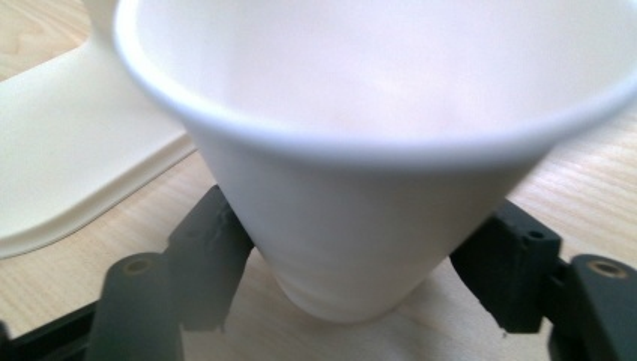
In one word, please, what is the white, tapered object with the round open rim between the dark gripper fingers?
Cup

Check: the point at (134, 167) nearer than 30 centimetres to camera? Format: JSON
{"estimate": true}

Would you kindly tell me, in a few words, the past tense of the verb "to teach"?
It is "taught".

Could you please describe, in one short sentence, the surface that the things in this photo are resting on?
They are resting on a light surface with a wood-grain look.

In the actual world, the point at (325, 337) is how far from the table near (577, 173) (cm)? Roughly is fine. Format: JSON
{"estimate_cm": 12}

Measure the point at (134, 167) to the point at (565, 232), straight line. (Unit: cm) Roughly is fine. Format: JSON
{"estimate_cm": 17}

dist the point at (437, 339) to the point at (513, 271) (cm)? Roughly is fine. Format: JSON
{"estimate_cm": 5}

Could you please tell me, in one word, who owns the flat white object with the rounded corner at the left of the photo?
Unknown

